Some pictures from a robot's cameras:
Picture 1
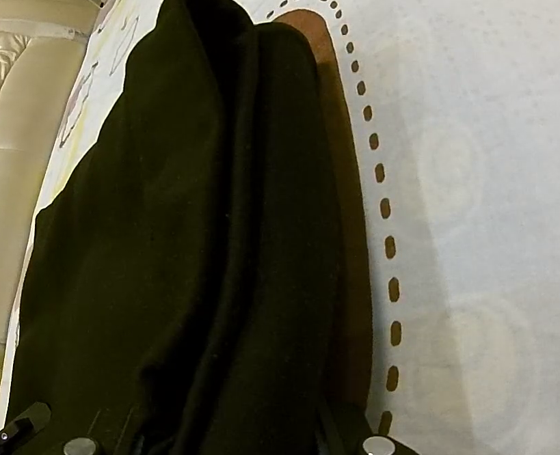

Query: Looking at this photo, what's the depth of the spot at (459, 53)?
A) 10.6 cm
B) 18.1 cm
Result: A
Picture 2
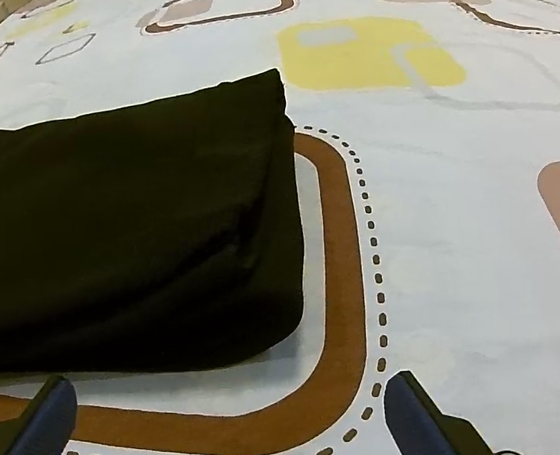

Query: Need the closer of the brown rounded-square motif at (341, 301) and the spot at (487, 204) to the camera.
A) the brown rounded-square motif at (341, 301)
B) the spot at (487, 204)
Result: A
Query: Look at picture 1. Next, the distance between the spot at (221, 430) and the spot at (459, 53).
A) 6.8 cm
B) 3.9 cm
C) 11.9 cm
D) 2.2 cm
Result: C
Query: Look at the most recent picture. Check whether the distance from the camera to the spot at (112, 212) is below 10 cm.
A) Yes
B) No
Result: B
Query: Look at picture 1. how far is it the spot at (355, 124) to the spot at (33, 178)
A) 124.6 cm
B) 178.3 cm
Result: A
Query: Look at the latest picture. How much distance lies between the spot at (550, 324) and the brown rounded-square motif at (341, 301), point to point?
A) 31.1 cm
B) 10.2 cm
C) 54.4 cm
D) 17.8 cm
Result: B
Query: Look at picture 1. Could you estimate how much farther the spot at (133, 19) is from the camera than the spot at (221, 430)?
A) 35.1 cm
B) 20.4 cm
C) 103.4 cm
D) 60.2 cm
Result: D
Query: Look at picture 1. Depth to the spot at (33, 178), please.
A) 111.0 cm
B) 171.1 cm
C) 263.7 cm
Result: A
